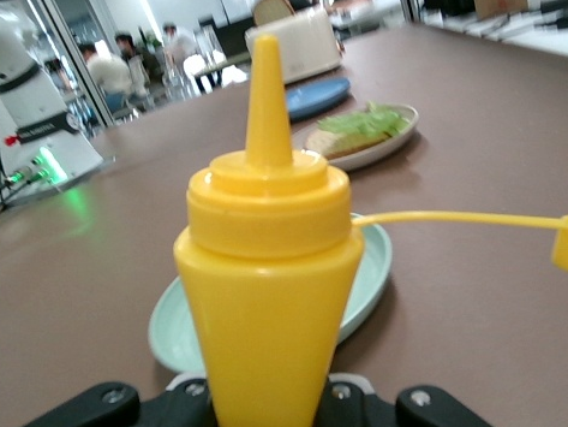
Pick the farther one: the upright yellow squeeze bottle at [269, 295] or the spot at [410, 95].
[1] the upright yellow squeeze bottle at [269, 295] [2] the spot at [410, 95]
2

Based on this photo, what's the distance between the spot at [276, 410] and the upright yellow squeeze bottle at [269, 295]?
[1] 0.055 metres [2] 0.032 metres
2

What's the z-distance of the spot at [105, 262] from the camera?
[1] 0.584 metres [2] 0.342 metres [3] 0.997 metres
1

Depth ordering question: the spot at [89, 381] in front of the spot at [276, 410] relative to the camera?
[1] No [2] Yes
1

What's the extra depth of the spot at [145, 226] beyond the spot at [23, 372]?
[1] 0.391 metres [2] 0.220 metres [3] 0.124 metres
2

Let me know the depth of the spot at [22, 148].
[1] 0.742 metres [2] 1.050 metres
2

Q: distance between the spot at [23, 372] and the spot at [145, 226]?
[1] 0.255 metres [2] 0.127 metres [3] 0.063 metres [4] 0.510 metres
1

How far does the spot at [105, 262] sit from the spot at [89, 381]?
[1] 0.227 metres [2] 0.397 metres
1

